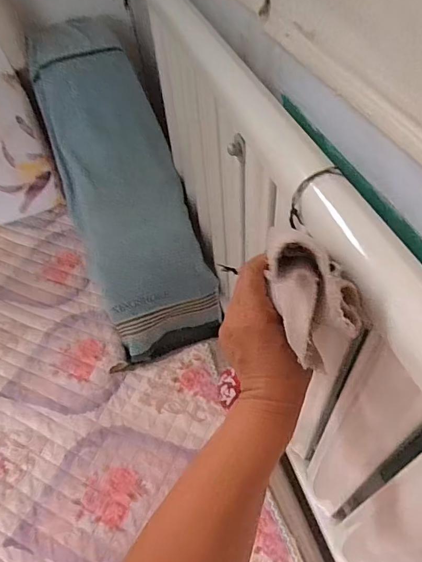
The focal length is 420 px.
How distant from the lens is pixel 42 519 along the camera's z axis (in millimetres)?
665

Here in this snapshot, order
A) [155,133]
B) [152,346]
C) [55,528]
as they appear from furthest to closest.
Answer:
[155,133]
[152,346]
[55,528]

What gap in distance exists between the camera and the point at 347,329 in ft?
0.876

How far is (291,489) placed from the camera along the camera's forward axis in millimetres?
679

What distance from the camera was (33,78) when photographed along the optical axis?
98.7 centimetres

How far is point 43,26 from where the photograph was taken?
3.351 feet

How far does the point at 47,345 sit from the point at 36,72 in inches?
25.26

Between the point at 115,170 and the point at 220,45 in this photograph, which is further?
the point at 115,170

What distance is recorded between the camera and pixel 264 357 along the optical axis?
1.099 feet

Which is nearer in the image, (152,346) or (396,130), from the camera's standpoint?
(396,130)

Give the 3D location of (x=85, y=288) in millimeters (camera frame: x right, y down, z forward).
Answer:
(-277, 17, 926)

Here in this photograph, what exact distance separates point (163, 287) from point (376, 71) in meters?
0.574

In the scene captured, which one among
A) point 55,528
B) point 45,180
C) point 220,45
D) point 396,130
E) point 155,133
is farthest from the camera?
point 45,180

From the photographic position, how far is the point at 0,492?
0.687 meters

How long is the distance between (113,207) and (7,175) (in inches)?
14.57

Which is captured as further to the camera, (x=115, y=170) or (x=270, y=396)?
(x=115, y=170)

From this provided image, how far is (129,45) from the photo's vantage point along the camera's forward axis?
3.972 ft

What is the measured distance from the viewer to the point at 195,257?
2.739 feet

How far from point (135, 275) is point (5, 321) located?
0.336 metres

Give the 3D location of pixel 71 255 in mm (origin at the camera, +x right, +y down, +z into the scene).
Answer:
(-331, -61, 993)

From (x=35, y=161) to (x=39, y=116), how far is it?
10.7 centimetres

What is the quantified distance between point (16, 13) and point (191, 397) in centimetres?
95.5

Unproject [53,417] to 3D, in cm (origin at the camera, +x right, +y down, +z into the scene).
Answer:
(-28.8, 25.0, 76.7)
